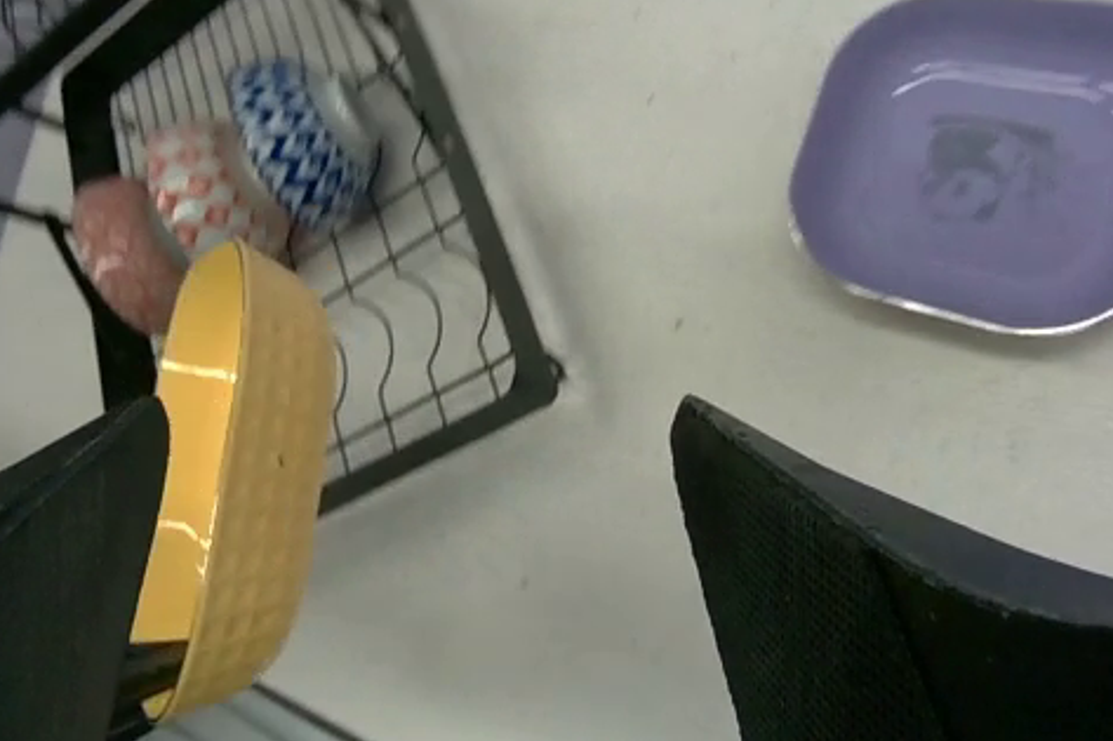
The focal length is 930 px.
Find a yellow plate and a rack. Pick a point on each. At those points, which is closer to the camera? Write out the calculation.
Yellow plate: pixel (250, 464), depth: about 23.9 cm
Rack: pixel (429, 323), depth: about 54.4 cm
Comparison: 23.9 < 54.4
Closer: yellow plate
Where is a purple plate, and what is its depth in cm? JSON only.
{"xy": [994, 156], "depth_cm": 39.9}
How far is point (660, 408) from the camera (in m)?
0.464
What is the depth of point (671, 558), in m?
0.444
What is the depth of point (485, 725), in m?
0.475
